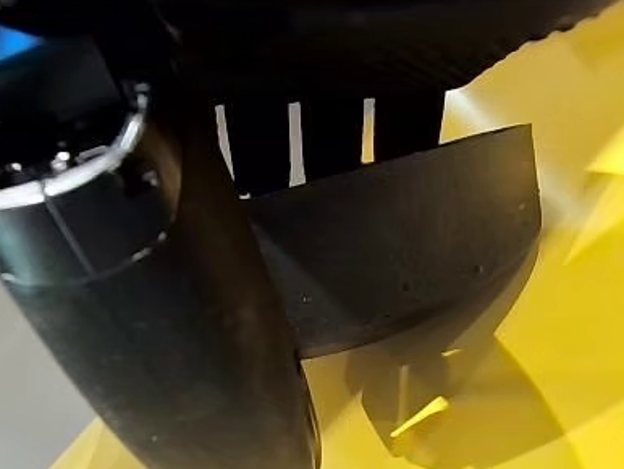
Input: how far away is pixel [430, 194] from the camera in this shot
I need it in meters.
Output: 0.102
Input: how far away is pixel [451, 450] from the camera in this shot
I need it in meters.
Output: 0.104
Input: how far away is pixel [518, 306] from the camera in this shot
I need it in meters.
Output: 0.115
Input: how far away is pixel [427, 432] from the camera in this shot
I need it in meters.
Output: 0.110
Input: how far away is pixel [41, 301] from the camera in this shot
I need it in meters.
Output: 0.059
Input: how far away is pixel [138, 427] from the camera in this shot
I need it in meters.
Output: 0.064
